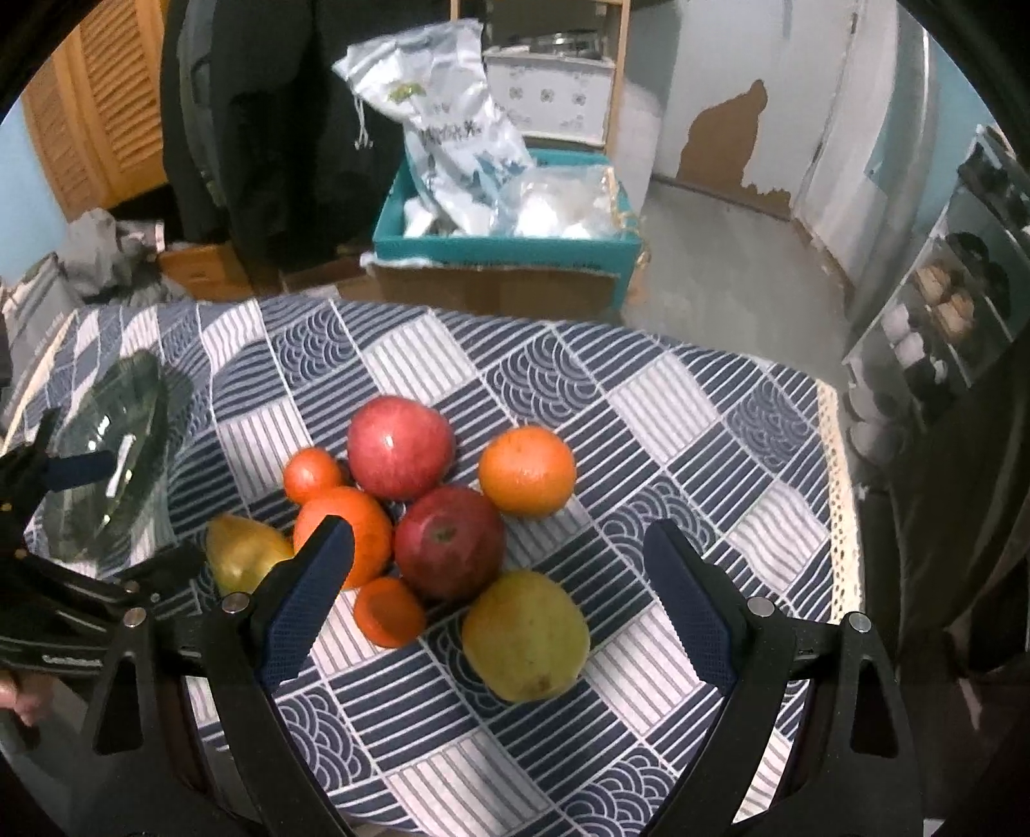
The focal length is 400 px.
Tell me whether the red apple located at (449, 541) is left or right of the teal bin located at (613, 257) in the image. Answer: left
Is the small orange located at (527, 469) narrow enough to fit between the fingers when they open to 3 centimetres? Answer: No.
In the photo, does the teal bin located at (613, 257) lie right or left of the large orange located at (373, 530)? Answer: right
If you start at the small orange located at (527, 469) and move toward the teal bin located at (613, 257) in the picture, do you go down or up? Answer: up
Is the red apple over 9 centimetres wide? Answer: No.
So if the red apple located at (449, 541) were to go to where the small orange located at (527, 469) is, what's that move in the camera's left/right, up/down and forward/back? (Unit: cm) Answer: 4.5 to the right; 3.8 up; 2.8 forward
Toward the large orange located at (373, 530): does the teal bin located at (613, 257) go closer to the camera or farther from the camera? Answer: closer
